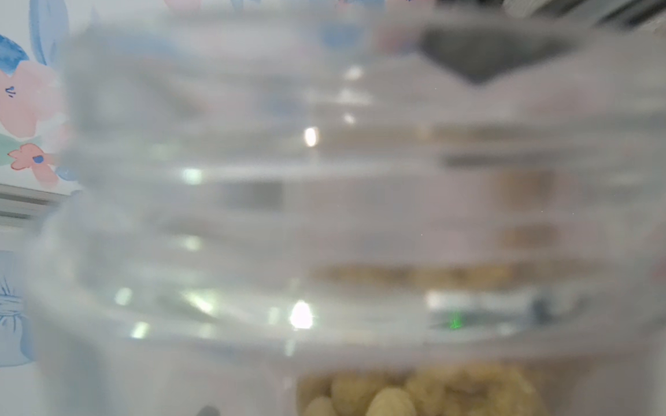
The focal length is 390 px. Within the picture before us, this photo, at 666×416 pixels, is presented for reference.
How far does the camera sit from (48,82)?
45.6cm

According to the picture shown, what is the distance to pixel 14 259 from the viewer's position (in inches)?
19.01

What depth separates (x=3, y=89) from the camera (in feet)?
1.46

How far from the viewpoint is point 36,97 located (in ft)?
1.52

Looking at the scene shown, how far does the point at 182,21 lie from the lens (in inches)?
18.00

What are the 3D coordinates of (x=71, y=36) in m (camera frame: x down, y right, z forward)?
(-0.165, -0.267, 0.434)

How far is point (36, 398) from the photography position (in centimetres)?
39.7

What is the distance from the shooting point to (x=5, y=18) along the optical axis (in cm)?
40.8

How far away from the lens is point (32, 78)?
449 mm

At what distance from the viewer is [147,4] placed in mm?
438

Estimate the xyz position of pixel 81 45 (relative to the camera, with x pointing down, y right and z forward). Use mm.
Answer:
(-160, -262, 442)
